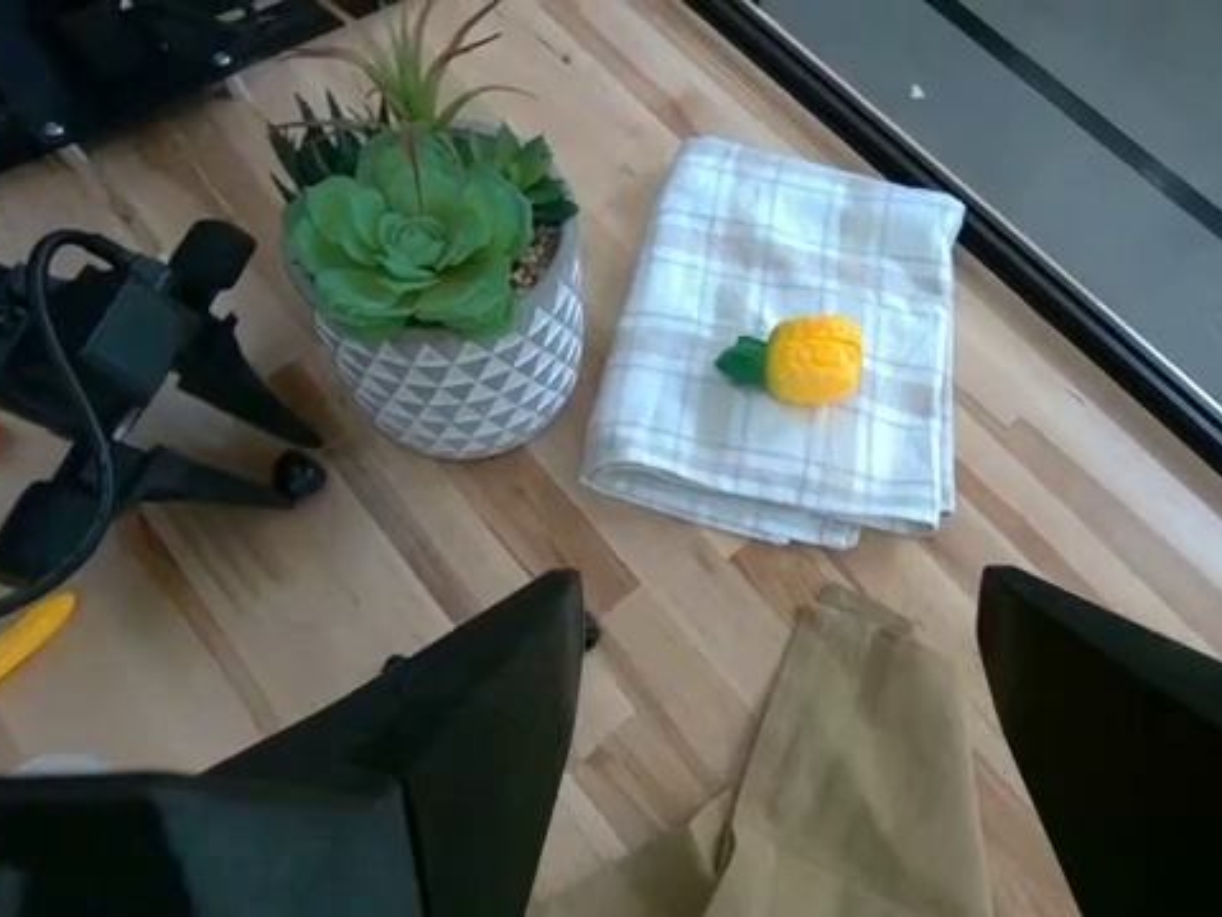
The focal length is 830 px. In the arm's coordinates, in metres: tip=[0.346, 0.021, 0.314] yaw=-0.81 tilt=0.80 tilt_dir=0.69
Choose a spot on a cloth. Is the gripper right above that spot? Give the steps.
Cloth: pixel (785, 240)
Going straight down, the gripper lands at: (690, 780)
Gap right in the picture ≈ 0.054 m
Gap up in the picture ≈ 0.317 m
Picture right, in the arm's axes = (cos(yaw), sin(yaw)) = (cos(-0.81), sin(-0.81)) = (0.689, -0.724)
Picture up, in the arm's axes = (-sin(yaw), cos(yaw)) = (0.724, 0.689)
Move = gap right × picture right + gap up × picture up = 0.054 × (0.689, -0.724) + 0.317 × (0.724, 0.689) = (0.267, 0.179) m
Goal = tip + move = (0.346, 0.021) + (0.267, 0.179) = (0.613, 0.200) m
Distance to move = √(0.267² + 0.179²) = 0.321 m
Lined up (within 0.02 m)? 0.321 ≥ 0.02, so no
